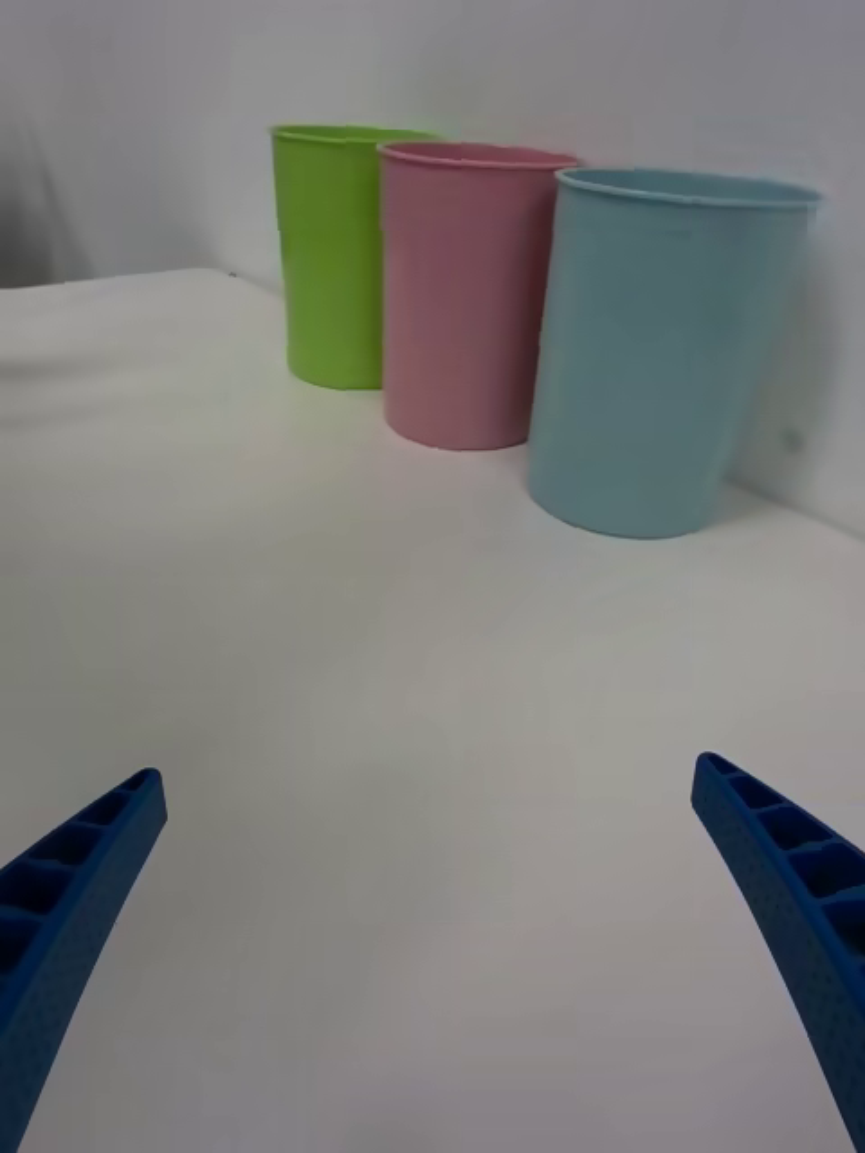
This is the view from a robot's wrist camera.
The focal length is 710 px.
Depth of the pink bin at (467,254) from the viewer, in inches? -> Somewhere near 20.8 inches.
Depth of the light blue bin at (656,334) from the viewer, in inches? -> Somewhere near 17.0 inches.
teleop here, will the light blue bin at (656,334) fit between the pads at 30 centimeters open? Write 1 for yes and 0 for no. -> 1
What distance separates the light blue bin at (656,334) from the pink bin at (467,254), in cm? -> Best guess: 17.5 centimeters.
